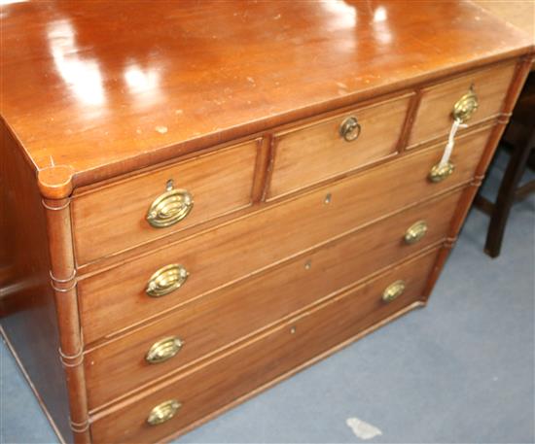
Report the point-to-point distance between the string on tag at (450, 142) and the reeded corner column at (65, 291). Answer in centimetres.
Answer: 112 centimetres
